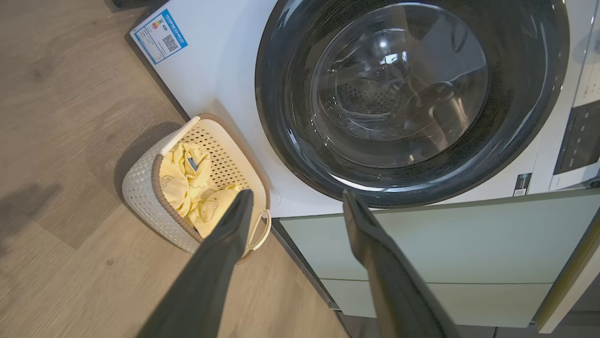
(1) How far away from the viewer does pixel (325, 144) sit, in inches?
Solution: 19.8 inches
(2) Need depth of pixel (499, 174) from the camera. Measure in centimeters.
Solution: 45.4 centimeters
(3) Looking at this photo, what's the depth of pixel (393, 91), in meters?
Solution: 0.441 meters
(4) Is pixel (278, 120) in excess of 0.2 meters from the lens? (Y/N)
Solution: Y
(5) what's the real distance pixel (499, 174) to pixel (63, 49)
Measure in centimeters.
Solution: 86.6 centimeters
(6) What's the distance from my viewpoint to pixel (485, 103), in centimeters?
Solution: 38.4 centimeters
